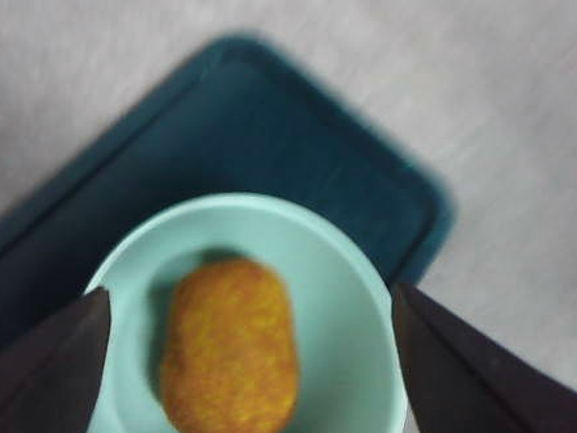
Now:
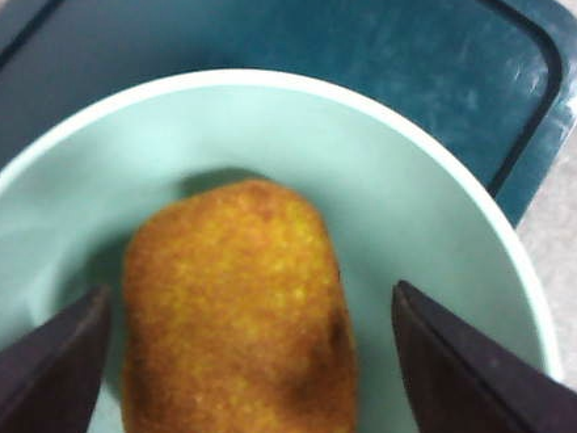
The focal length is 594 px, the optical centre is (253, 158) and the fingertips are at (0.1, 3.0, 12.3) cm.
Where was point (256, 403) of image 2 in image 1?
[245, 376]
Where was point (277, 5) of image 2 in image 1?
[266, 157]
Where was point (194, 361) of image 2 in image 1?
[212, 351]
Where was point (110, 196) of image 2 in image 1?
[164, 258]
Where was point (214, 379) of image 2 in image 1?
[223, 362]
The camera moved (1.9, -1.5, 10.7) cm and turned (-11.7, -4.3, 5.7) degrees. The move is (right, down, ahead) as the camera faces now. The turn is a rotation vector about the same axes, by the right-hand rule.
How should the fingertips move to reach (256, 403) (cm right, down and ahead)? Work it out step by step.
Match in image 1: (245, 376)
Lens distortion: small
Without the rotation = (245, 376) rotated by (11.7, 4.3, -5.7) degrees = (304, 244)
Disparity in y = 244 - 403 = -159 px
Pixels from centre = 244 - 158 = 86 px
Depth = (focal length · move down - pixels from centre · move ahead) / disparity = (594 · (-1.5) - 86 · 10.7) / (-159) = (-891 - 920.2) / (-159) = -1811.2 / (-159) = 11.4 cm
Right of the camera = (x - centre x) · depth / focal length = (256 - 253) · 11.4 / 594 = 0.1 cm
Down from the camera = (y - centre y) · depth / focal length = (403 - 158) · 11.4 / 594 = 4.7 cm
From the fingertips = (right, down, depth) - fingertips = (0.1, 4.7, 11.4) - (0.1, 3.0, 12.3) = (0.0, 1.7, -0.9) cm
Between the fingers? maybe
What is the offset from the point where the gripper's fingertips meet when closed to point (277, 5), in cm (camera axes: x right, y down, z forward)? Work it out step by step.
Match in image 1: (266, 157)
Lens distortion: small, but there's too little parallax to triangulate reliably
Depth ≈ 19.1 cm
Right of the camera = (x - centre x) · depth / focal length = (277 - 253) · 19.1 / 594 = 0.8 cm
Down from the camera = (y - centre y) · depth / focal length = (5 - 158) · 19.1 / 594 = -4.9 cm
From the fingertips = (right, down, depth) - fingertips = (0.8, -4.9, 19.1) - (0.1, 3.0, 12.3) = (0.7, -7.9, 6.8) cm
Between the fingers? no
